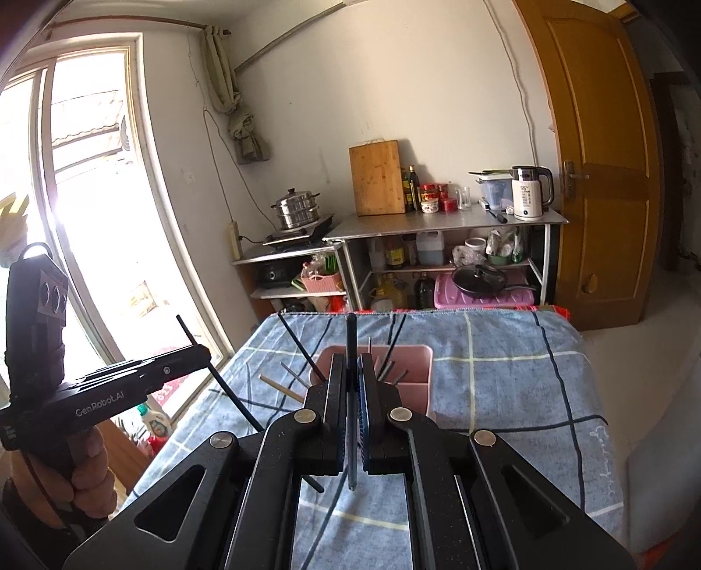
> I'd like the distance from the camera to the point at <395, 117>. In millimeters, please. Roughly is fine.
1324 mm from the camera.
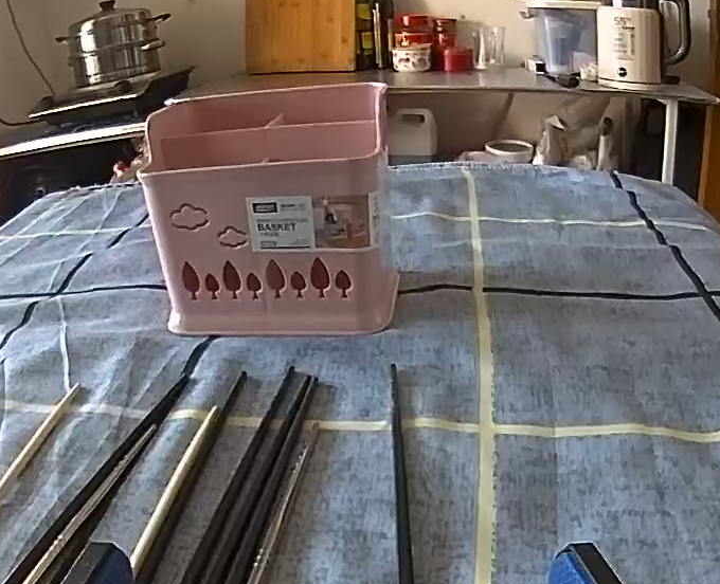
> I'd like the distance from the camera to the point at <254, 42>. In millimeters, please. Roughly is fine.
1711 mm from the camera.
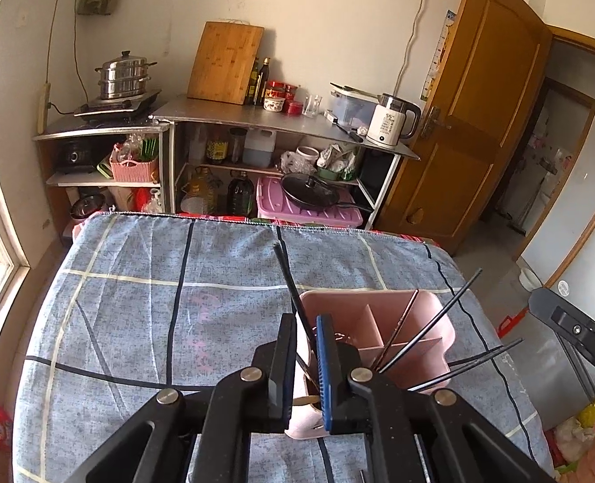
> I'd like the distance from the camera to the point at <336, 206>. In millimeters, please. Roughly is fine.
1410 mm from the camera.
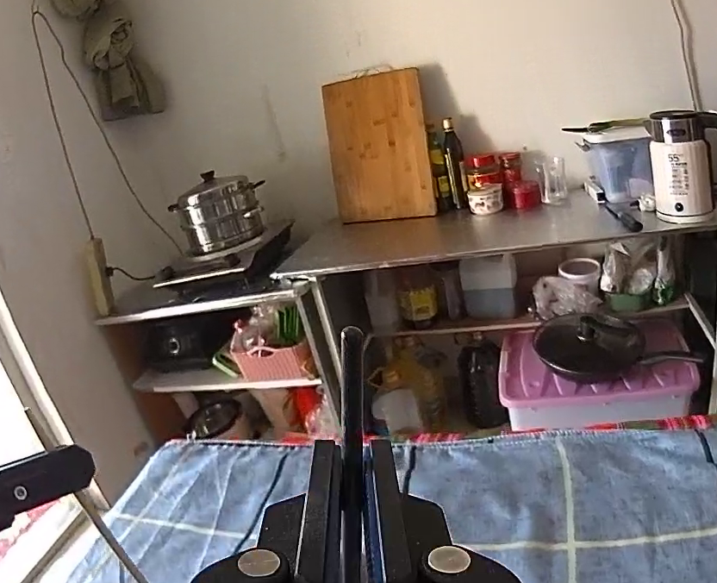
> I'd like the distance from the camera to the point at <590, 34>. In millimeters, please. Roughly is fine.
1298 mm from the camera.
